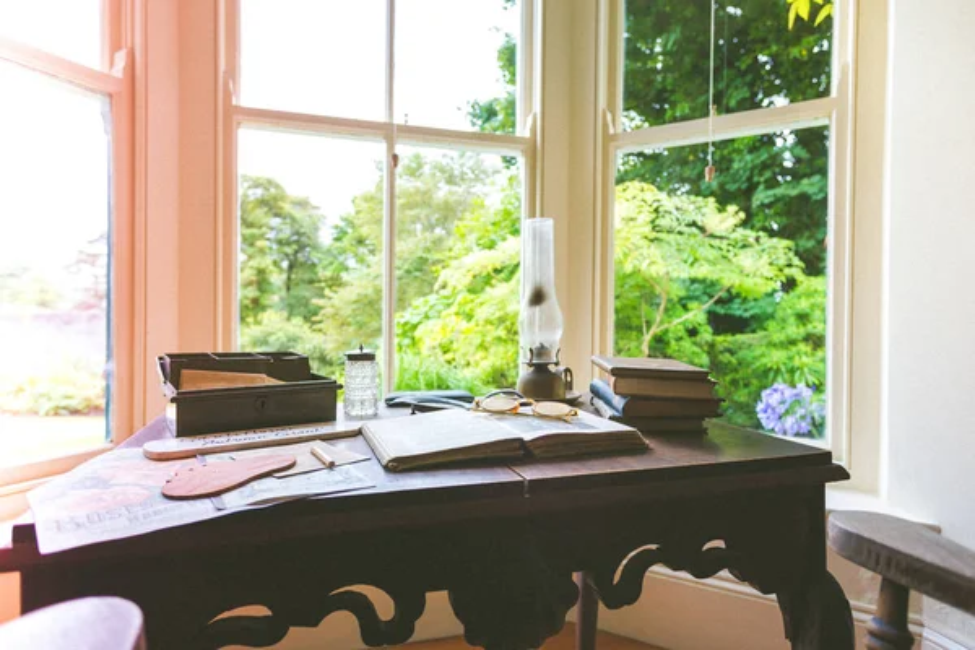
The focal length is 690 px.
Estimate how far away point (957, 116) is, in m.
1.329
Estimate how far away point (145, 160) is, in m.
1.534
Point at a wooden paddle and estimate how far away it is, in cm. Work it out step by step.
Location: (221, 476)
Endpoints: (163, 489), (294, 460)
Size in pixels = √((294 − 163)² + (489 − 460)²) = 134 px
Real size ≈ 17.0 cm
Depth = focal length × real size ÷ size in pixels = 690 × 17.0 ÷ 134 = 87.5 cm
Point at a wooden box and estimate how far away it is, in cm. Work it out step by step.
Location: (247, 398)
Endpoints: (163, 390), (337, 394)
Size in pixels = √((337 − 163)² + (394 − 390)²) = 174 px
Real size ≈ 28.8 cm
Depth = focal length × real size ÷ size in pixels = 690 × 28.8 ÷ 174 = 114.2 cm
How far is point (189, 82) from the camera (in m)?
1.595
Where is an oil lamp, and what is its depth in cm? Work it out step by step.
Location: (540, 316)
Endpoints: (537, 218), (543, 398)
Size in pixels = √((543 − 537)² + (398 − 218)²) = 180 px
Real size ≈ 39.0 cm
Depth = focal length × real size ÷ size in pixels = 690 × 39.0 ÷ 180 = 149.5 cm
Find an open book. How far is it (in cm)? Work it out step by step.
Location: (493, 439)
Endpoints: (366, 439), (639, 436)
Size in pixels = √((639 − 366)² + (439 − 436)²) = 273 px
Real size ≈ 40.3 cm
Depth = focal length × real size ÷ size in pixels = 690 × 40.3 ÷ 273 = 101.9 cm
